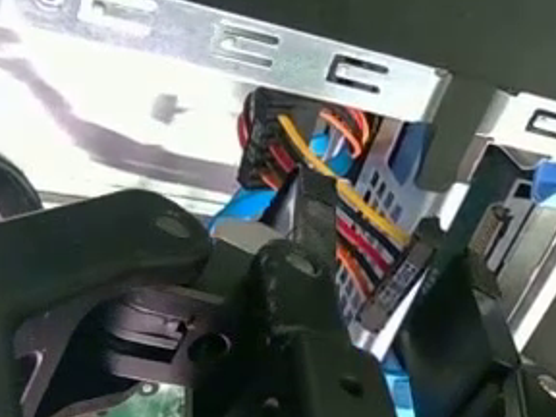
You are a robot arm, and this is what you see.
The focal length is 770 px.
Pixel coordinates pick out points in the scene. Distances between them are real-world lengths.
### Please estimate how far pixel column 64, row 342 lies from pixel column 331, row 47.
75 millimetres

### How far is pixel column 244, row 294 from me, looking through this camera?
115 millimetres

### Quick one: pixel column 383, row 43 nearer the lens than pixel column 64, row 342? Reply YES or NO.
NO

